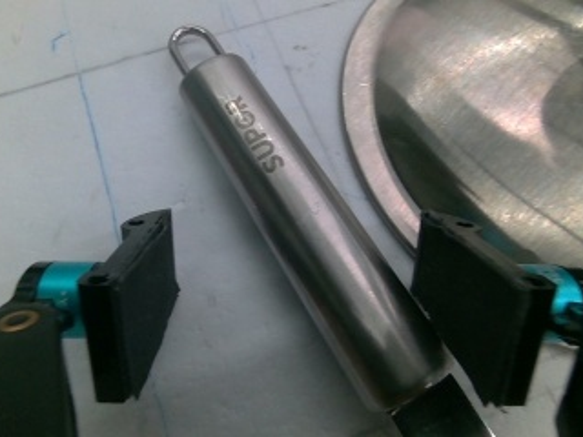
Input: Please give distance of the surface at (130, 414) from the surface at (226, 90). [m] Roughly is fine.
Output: Just about 0.09m.
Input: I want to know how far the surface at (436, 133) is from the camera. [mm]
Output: 121mm.
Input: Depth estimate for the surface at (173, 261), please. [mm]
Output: Roughly 96mm from the viewpoint.
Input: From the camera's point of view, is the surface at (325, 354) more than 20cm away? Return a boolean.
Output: false
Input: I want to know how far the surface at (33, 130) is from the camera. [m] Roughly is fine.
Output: 0.12m.
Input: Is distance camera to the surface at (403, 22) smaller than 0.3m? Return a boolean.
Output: true
